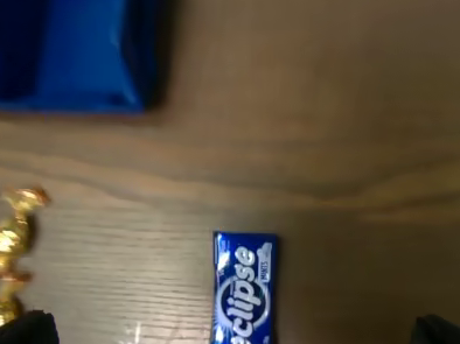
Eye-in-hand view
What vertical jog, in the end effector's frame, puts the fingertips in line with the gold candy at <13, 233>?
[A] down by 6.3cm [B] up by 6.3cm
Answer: A
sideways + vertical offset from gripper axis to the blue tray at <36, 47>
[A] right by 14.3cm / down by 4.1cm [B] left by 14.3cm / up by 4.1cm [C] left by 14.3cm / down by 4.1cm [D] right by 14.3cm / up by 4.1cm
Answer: B
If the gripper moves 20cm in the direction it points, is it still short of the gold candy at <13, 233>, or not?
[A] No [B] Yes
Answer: A
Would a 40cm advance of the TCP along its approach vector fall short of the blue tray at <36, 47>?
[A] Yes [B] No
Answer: B
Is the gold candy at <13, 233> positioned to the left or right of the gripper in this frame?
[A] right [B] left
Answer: B
